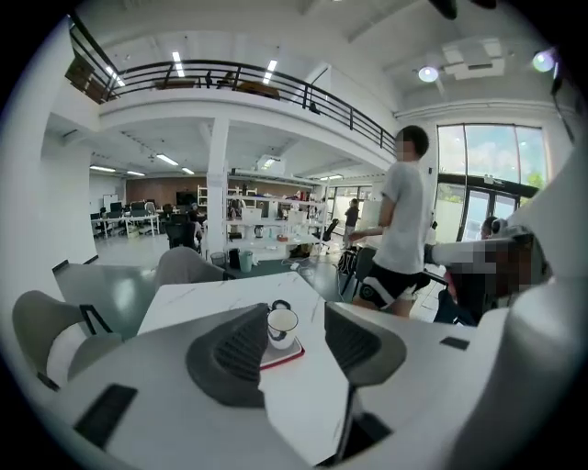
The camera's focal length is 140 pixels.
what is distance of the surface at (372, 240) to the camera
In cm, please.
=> I'd estimate 156.0 centimeters.
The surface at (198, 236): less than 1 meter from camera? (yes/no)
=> no
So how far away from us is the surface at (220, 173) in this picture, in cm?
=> Maybe 182.2 centimeters.
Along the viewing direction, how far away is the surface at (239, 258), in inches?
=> About 80.1 inches from the camera.
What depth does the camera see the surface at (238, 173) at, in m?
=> About 2.114 meters.
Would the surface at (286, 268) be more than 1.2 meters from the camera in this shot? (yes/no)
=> yes
